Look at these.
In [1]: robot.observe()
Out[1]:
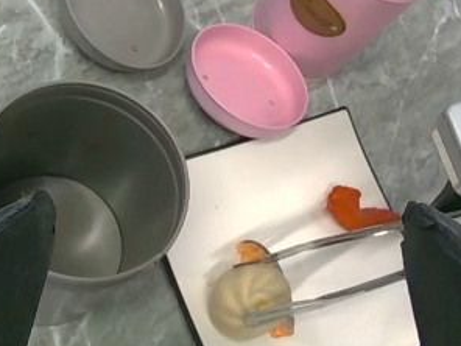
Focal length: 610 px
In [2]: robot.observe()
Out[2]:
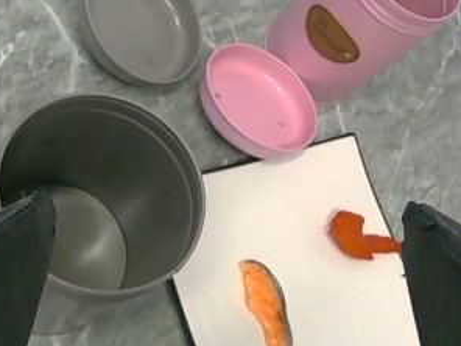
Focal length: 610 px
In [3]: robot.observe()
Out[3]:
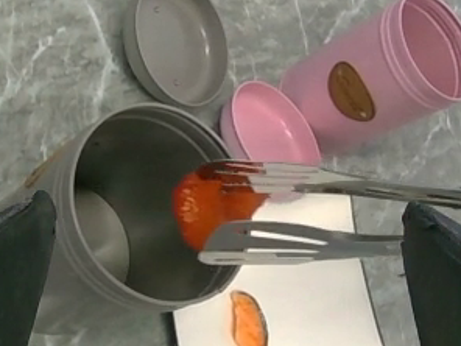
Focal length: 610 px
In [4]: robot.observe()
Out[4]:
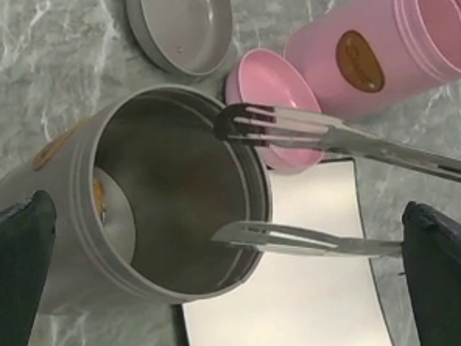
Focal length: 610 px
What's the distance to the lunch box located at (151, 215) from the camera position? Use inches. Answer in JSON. {"estimate_in": 16.5}
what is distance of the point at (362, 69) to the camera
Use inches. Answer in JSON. {"estimate_in": 20.3}
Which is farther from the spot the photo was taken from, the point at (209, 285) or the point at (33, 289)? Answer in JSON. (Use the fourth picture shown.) {"estimate": "point at (209, 285)"}
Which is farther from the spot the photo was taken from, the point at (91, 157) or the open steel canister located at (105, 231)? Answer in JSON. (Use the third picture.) {"estimate": "open steel canister located at (105, 231)"}
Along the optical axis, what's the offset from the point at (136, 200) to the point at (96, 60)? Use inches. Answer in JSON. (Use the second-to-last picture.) {"estimate_in": 2.7}
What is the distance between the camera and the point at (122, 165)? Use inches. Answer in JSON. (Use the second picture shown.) {"estimate_in": 15.1}
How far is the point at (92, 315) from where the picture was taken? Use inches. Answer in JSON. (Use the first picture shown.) {"estimate_in": 17.0}
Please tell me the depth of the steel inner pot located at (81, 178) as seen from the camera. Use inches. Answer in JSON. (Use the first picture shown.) {"estimate_in": 17.2}
